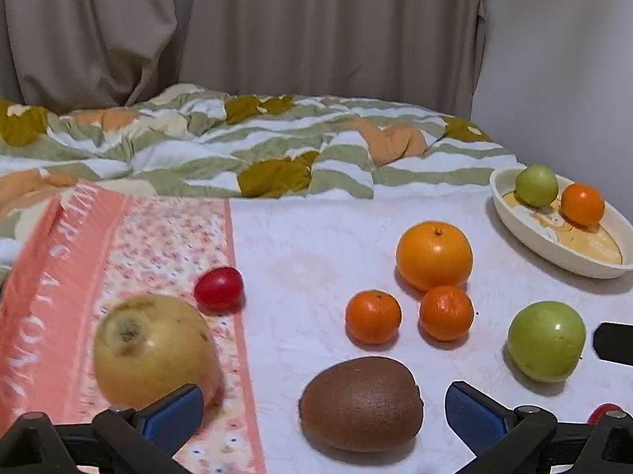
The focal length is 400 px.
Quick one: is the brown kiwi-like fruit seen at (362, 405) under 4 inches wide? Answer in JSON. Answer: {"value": true}
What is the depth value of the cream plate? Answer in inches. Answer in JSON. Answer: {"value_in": 16.6}
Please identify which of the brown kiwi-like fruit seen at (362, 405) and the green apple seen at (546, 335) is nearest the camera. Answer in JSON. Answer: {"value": "brown kiwi-like fruit"}
